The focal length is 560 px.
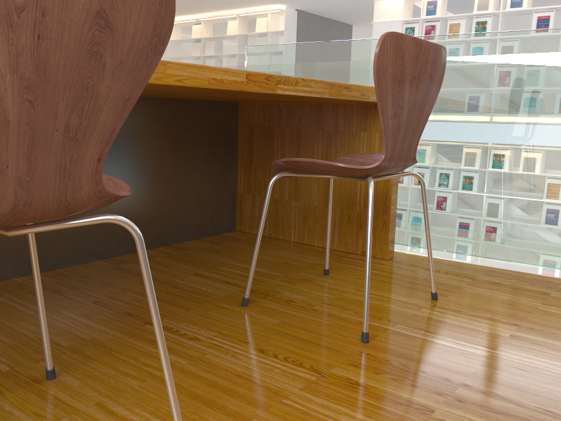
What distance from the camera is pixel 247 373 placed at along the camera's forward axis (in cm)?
111

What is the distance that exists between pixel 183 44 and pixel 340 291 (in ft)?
40.7

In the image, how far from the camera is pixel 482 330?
4.57ft

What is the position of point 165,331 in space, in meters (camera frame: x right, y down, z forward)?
(-0.27, 0.28, 1.30)

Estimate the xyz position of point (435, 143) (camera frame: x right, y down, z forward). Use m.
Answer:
(0.56, -0.24, 2.03)

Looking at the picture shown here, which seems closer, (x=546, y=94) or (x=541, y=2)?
(x=546, y=94)

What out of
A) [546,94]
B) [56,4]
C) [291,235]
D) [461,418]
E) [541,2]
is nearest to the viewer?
[56,4]

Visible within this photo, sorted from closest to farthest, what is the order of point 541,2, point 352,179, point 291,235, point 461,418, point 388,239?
point 461,418 → point 352,179 → point 388,239 → point 291,235 → point 541,2

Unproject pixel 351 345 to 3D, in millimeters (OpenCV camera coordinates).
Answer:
(158, 302, 1267)

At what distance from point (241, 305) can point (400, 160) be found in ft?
1.84

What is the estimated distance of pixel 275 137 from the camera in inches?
89.7

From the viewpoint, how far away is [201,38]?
34.4 feet

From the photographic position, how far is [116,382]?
3.46 feet

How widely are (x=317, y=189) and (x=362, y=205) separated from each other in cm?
20

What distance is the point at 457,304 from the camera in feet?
5.18

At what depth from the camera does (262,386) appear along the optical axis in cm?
106

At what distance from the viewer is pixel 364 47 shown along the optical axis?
2123 mm

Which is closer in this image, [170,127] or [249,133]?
[170,127]

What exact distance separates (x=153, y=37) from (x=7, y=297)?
1.07 meters

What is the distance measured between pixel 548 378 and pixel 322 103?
1.29m

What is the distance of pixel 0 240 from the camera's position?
1616mm

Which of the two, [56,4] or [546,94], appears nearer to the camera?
[56,4]

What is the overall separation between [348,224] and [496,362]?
38.1 inches
